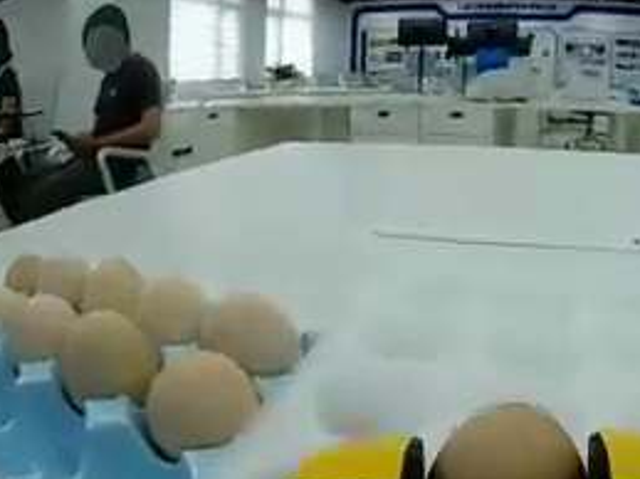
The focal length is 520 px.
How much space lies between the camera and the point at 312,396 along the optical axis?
7.36 inches

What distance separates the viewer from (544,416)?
0.106m

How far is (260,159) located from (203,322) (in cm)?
77.5

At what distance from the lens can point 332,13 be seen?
19.024 feet

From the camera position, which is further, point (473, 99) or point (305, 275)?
point (473, 99)

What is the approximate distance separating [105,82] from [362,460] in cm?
242.9

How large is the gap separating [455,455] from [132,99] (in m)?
2.260

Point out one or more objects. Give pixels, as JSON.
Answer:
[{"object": "free blue egg tray", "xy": [40, 435]}]

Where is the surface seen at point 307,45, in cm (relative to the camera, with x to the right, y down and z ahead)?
(-24.4, -226.9, 597.1)

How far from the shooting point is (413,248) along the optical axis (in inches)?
17.10

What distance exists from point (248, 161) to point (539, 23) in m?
4.899

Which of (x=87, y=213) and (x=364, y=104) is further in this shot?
(x=364, y=104)

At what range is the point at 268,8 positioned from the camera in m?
6.001

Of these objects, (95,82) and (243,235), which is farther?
(95,82)

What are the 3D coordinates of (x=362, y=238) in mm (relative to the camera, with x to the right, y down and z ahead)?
(38, -1, 476)

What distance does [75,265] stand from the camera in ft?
0.910

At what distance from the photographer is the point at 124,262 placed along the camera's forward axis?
269 millimetres

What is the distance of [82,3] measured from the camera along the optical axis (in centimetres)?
393.5
